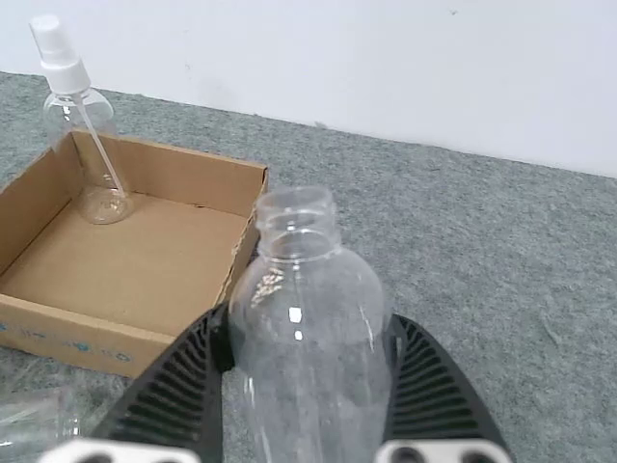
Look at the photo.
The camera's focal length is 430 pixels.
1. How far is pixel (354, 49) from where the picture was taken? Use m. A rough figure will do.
0.42 m
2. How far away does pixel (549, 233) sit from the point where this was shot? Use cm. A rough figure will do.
40 cm
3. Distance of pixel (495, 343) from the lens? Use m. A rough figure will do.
0.31 m
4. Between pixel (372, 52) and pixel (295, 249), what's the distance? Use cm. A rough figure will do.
35 cm
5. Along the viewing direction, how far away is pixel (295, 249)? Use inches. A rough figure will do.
5 in
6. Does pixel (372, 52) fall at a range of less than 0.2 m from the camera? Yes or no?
no
